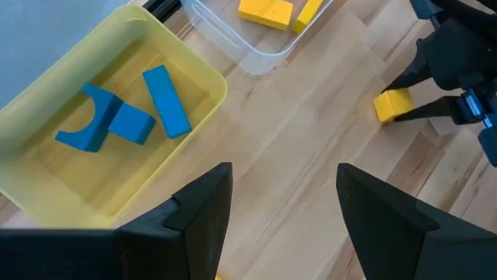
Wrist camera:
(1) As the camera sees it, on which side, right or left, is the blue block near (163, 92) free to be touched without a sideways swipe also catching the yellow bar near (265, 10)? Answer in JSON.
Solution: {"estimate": "left"}
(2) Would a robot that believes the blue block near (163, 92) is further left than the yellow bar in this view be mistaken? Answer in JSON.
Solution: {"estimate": "no"}
